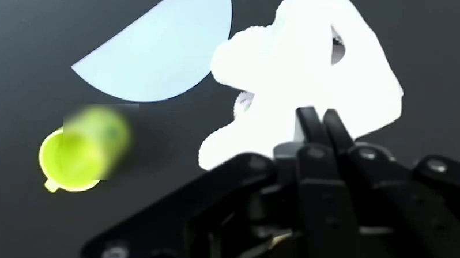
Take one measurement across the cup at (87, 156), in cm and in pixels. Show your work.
True span ≈ 8.2 cm
Edges: (63, 126), (104, 176)
Apparent span = √((104 − 63)² + (176 − 126)²) = 65 px
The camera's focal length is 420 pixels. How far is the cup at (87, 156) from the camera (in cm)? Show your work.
Distance from the camera = focal length × true span ÷ apparent span = 420 × 8.2 ÷ 65 = 53.0 cm
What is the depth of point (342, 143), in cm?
13.9
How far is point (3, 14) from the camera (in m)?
0.600
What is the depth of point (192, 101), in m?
0.612
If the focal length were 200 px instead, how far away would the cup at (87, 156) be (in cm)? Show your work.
Distance from the camera = focal length × true span ÷ apparent span = 200 × 8.2 ÷ 65 = 25.2 cm
